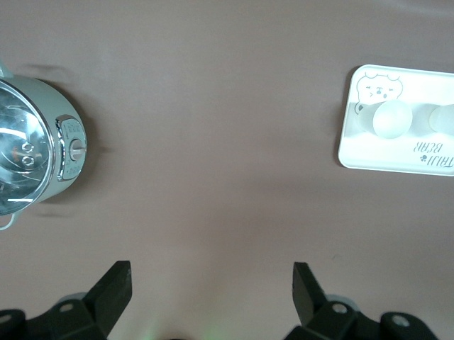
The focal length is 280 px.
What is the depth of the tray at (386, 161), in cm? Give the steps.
True size ~ 22.6 cm
Edges: (395, 172), (403, 68)
Size in the image = sqrt((403 - 395)**2 + (172 - 68)**2) = 104 px
Depth = focal length * true size / size in the image = 280 * 22.6 / 104 = 60.8 cm
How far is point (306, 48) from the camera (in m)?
0.564
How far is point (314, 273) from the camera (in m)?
0.683
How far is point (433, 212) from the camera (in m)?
0.661
